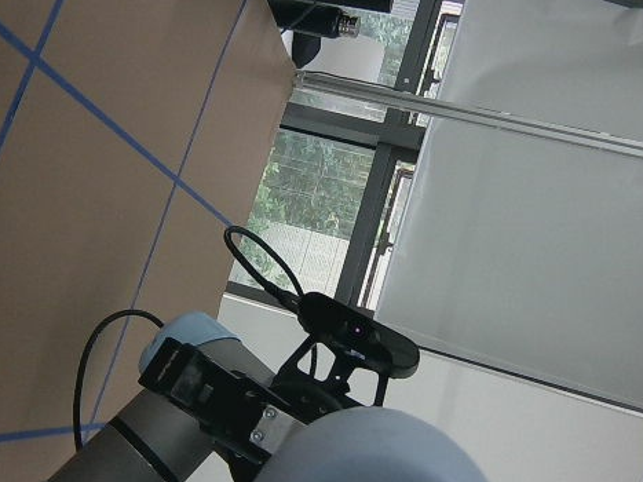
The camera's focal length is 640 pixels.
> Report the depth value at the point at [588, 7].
about 293.5 cm
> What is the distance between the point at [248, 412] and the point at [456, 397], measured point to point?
about 228.0 cm
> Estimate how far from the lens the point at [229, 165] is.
about 122.5 cm
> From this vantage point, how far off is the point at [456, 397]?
about 248.6 cm
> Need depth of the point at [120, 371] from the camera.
about 102.1 cm
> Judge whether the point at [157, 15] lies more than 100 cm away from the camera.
no
